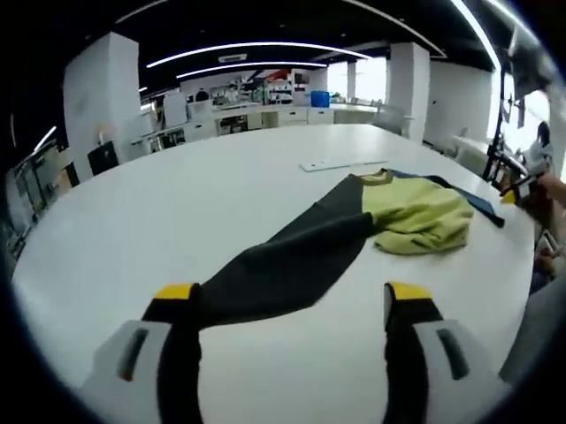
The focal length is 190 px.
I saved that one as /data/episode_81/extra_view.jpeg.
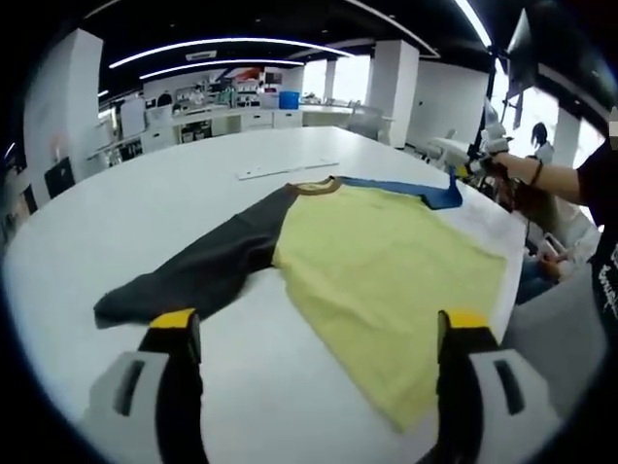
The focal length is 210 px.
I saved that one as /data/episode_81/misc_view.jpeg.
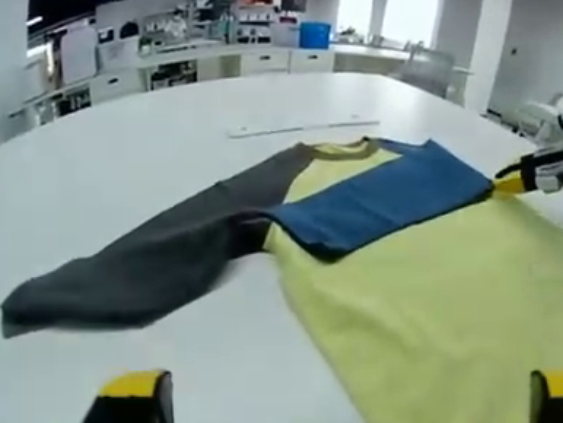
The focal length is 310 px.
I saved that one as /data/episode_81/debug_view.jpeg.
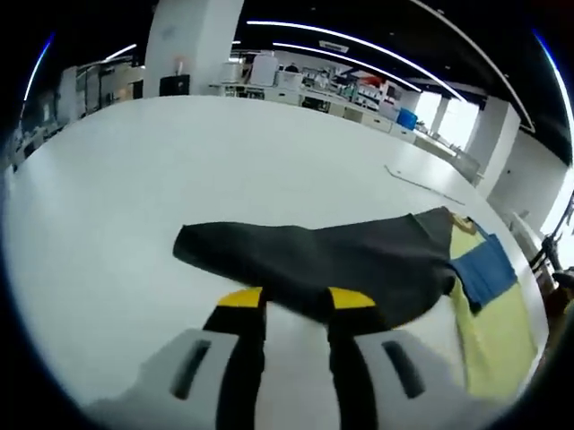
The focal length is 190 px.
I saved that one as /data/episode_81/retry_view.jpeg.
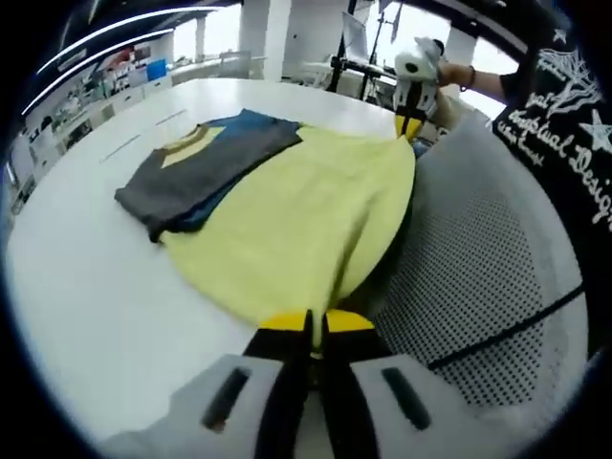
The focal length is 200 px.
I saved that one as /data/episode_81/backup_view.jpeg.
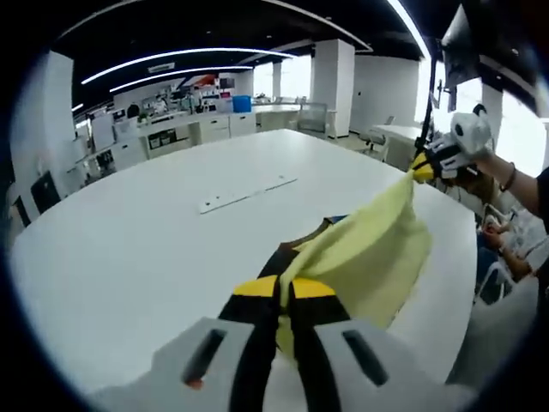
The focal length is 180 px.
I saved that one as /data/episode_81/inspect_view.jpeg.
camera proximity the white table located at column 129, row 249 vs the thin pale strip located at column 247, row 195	white table
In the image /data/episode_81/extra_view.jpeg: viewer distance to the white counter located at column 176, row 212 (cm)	33.3
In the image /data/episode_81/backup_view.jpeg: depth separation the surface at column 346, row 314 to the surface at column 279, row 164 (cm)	16.7
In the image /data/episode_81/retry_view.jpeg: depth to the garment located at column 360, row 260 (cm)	16.6
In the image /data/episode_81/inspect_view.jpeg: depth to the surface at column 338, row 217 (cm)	38.5
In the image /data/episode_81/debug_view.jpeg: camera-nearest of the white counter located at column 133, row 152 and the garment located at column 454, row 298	garment
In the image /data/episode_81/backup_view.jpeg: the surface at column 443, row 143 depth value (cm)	20.4
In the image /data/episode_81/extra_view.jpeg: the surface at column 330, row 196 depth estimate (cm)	35.3
